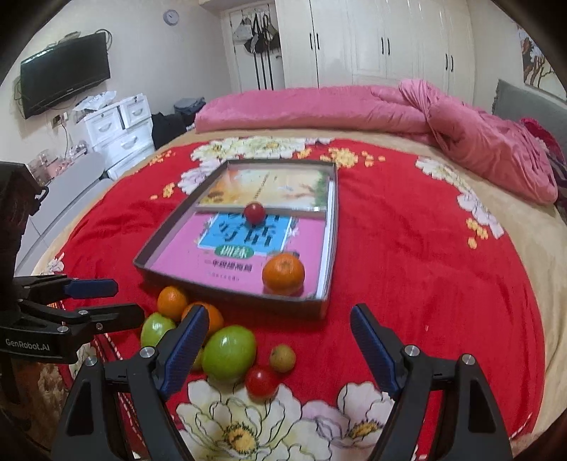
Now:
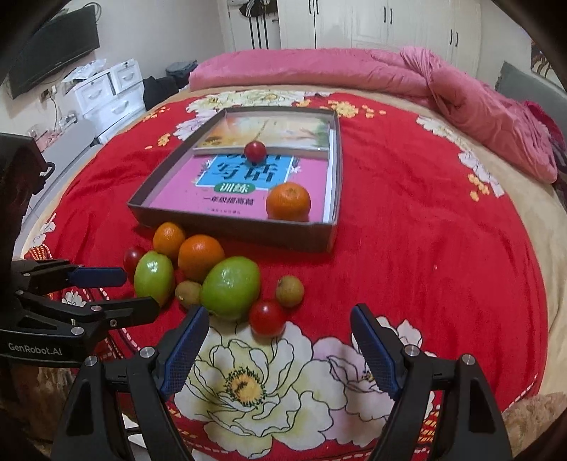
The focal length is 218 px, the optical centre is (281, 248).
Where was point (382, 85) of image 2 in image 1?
[382, 124]
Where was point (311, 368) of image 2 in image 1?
[300, 426]
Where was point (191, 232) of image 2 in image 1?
[193, 298]
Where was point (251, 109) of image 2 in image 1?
[253, 161]
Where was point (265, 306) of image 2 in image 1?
[260, 372]
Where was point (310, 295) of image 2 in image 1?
[302, 362]
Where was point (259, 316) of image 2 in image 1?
[254, 381]
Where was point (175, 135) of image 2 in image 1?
[180, 186]
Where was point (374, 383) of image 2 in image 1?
[357, 439]
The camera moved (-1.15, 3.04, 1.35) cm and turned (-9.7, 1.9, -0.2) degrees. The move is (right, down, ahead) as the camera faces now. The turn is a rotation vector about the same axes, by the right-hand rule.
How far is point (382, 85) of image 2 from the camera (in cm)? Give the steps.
In image 1: (382, 124)
Lens distortion: too large to triangulate
Estimated depth ≈ 51.7 cm
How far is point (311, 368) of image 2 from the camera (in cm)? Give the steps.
In image 1: (300, 426)
Lens distortion: too large to triangulate
Estimated depth ≈ 13.4 cm
